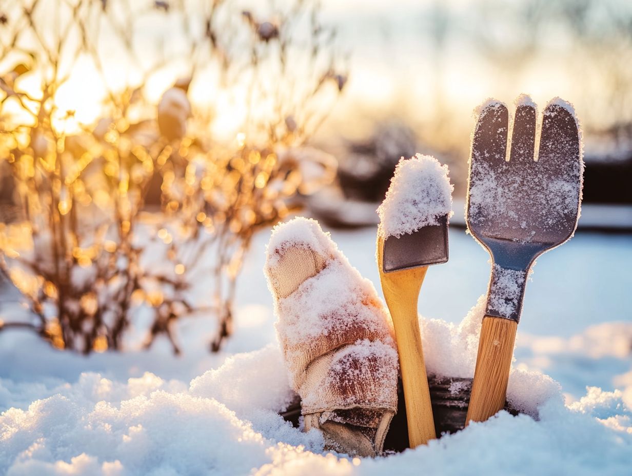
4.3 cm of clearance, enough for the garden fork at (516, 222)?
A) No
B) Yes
A) No
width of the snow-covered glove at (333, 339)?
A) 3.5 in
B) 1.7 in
A) 3.5 in
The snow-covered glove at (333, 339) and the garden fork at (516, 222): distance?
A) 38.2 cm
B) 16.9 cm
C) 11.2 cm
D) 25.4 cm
B) 16.9 cm
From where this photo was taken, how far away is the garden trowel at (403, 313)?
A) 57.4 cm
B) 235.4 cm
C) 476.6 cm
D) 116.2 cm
A) 57.4 cm
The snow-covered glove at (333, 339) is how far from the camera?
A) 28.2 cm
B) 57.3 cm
B) 57.3 cm
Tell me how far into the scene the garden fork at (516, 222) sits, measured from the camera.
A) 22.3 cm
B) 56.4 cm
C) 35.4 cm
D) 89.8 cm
B) 56.4 cm
